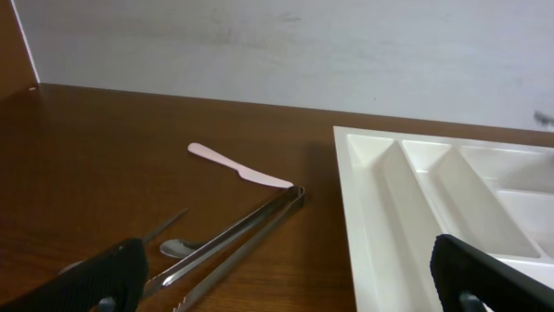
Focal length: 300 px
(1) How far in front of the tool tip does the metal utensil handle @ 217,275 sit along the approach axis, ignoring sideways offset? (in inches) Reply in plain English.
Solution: Moving straight along its axis, the tool tip reaches the level of the metal utensil handle @ 217,275 after 4.7 in.
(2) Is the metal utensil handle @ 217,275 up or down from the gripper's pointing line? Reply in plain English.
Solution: In the gripper frame, pointing straight at the metal utensil handle @ 217,275 requires the gripper to move down.
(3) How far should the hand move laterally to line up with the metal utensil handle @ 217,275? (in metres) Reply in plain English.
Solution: Centering the tool tip on the metal utensil handle @ 217,275 calls for a sideways translation of 0.066 m to the left.
